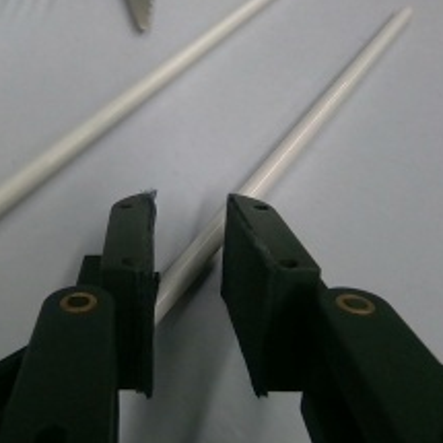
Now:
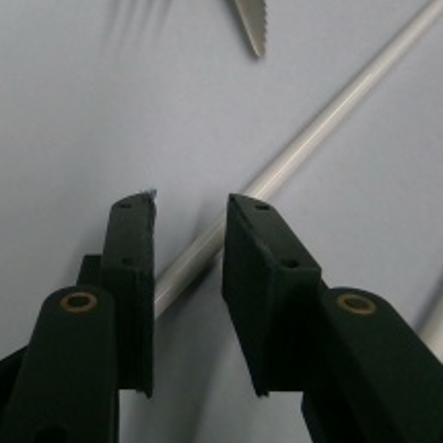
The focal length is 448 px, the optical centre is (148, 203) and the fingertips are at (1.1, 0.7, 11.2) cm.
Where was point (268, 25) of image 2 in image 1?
[154, 1]
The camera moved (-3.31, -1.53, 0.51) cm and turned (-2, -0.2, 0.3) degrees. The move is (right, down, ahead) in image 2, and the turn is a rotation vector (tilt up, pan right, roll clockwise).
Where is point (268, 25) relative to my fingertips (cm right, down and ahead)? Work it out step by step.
Match in image 1: (154, 1)
Lens distortion: small
Without the rotation = (154, 1) rotated by (2, 0.2, -0.3) degrees = (155, -18)
Parallax in x = 155 - 268 = -113 px
Pixels from centre = 155 - 148 = 7 px
Depth = (focal length * move right - pixels from centre * move ahead) / parallax = (448 * (-3.31) - 7 * 0.51) / (-113) = (-1482.88 - 3.57) / (-113) = -1486.45 / (-113) = 13.2 cm
Right of the camera = (x - centre x) * depth / focal length = (268 - 148) * 13.2 / 448 = 3.5 cm
Down from the camera = (y - centre y) * depth / focal length = (25 - 203) * 13.2 / 448 = -5.2 cm
From the fingertips = (right, down, depth) - fingertips = (3.5, -5.2, 13.2) - (1.1, 0.7, 11.2) = (2.4, -5.9, 2.0) cm
Would closing now pinch that exact spot? no
